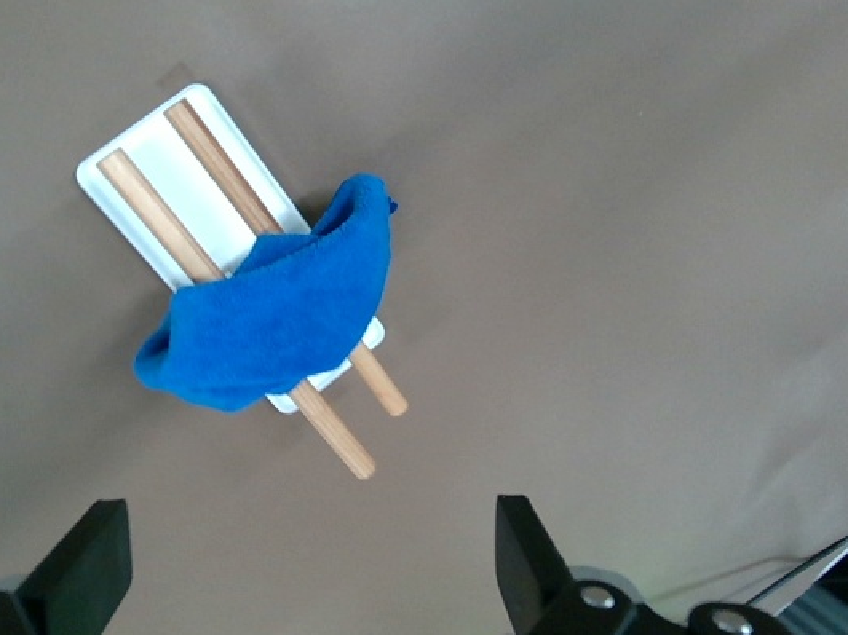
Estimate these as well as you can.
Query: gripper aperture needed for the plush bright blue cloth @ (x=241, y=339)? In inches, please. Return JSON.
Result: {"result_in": 2.7}
